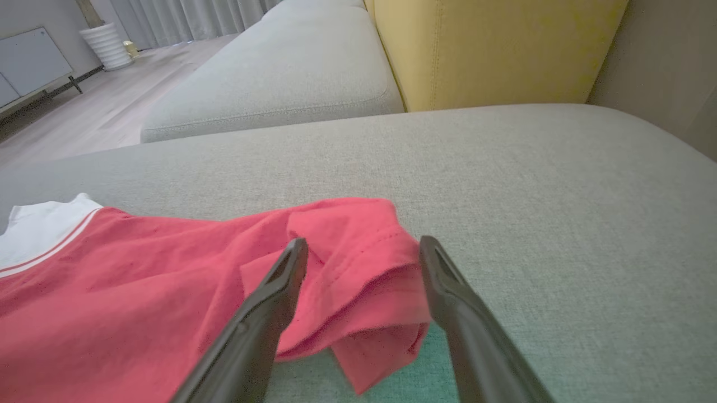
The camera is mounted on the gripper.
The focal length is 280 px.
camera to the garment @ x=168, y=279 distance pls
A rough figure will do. 16 cm
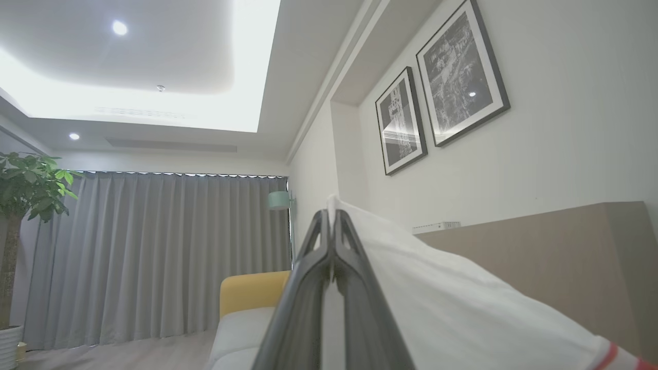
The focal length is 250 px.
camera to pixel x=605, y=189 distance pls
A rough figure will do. 74 cm
